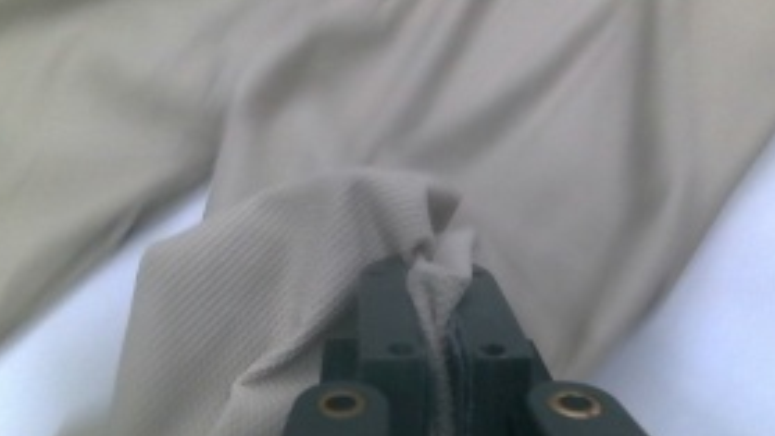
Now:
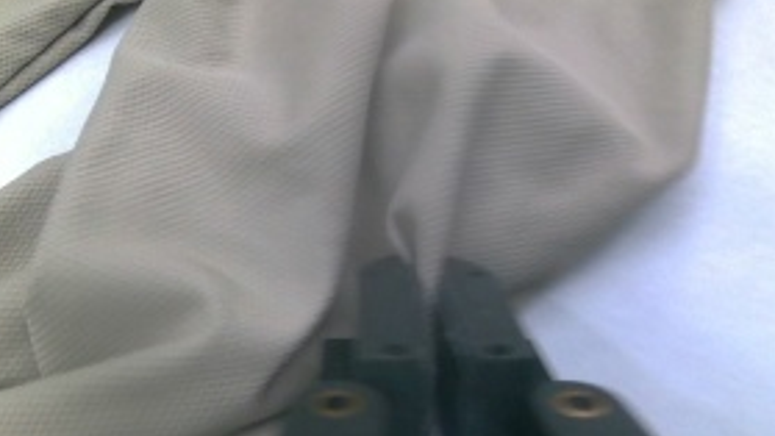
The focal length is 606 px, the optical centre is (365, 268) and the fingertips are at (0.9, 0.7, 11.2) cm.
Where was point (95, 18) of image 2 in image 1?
[127, 224]
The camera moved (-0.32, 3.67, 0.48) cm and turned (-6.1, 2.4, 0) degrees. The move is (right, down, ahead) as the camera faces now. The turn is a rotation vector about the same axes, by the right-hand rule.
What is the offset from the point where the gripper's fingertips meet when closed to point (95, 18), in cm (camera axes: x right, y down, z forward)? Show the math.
Same point in image 1: (127, 224)
Lens distortion: small
With the camera's turn undone = (127, 224) rotated by (6.1, -2.4, 0) degrees = (94, 157)
Parallax in y = 157 − 18 = 139 px
Pixels from centre = 157 − 268 = -111 px
Depth = (focal length × move down − pixels from centre × move ahead) ÷ parallax = (606 × 3.67 − (-111) × 0.48) ÷ 139 = (2224.02 − (-53.28)) ÷ 139 = 2277.3 ÷ 139 = 16.4 cm
Right of the camera = (x − centre x) × depth ÷ focal length = (95 − 365) × 16.4 ÷ 606 = -7.3 cm
Down from the camera = (y − centre y) × depth ÷ focal length = (18 − 268) × 16.4 ÷ 606 = -6.8 cm
Offset = (right, down, depth) − fingertips = (-7.3, -6.8, 16.4) − (0.9, 0.7, 11.2) = (-8.2, -7.5, 5.2) cm
Between the fingers? no
